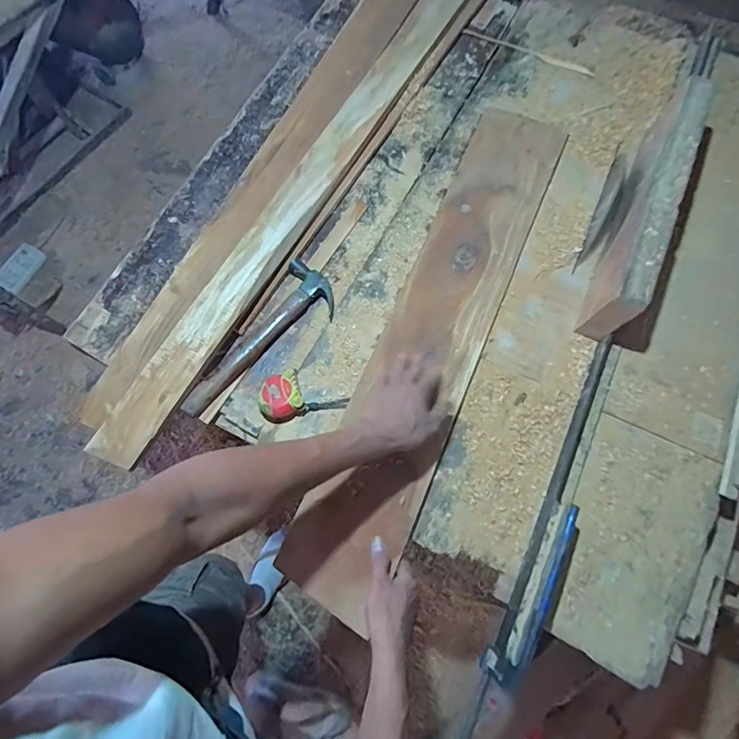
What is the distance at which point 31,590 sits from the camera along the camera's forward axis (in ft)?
0.755

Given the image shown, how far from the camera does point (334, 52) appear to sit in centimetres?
92.3

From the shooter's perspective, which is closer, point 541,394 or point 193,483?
point 193,483

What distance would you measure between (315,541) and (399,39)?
97.2 centimetres

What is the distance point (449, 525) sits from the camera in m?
0.734

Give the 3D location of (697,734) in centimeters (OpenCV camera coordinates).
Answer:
(79.7, 89.3, 126.9)

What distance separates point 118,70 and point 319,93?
1.467 m

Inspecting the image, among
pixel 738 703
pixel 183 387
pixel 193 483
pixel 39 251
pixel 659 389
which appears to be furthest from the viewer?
pixel 39 251

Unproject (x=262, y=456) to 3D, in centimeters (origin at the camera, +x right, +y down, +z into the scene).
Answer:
(-11.0, 8.7, 46.8)

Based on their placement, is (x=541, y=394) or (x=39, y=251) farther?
(x=39, y=251)

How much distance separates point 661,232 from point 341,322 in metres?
0.503

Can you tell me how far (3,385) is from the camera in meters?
1.443

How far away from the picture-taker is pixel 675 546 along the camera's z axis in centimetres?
73.4

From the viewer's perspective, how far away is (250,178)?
2.744 ft

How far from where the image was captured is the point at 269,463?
1.540 ft

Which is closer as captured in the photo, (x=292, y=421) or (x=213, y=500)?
(x=213, y=500)

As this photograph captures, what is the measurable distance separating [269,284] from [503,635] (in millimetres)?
643

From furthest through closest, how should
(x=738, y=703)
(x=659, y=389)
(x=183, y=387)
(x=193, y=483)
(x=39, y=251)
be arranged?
1. (x=39, y=251)
2. (x=738, y=703)
3. (x=659, y=389)
4. (x=183, y=387)
5. (x=193, y=483)

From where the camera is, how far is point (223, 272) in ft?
2.560

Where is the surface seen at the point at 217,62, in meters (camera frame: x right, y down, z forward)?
(-0.642, -1.296, 1.845)

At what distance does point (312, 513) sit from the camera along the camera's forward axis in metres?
0.709

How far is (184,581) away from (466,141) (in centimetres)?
95.4

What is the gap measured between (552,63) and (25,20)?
1.402m
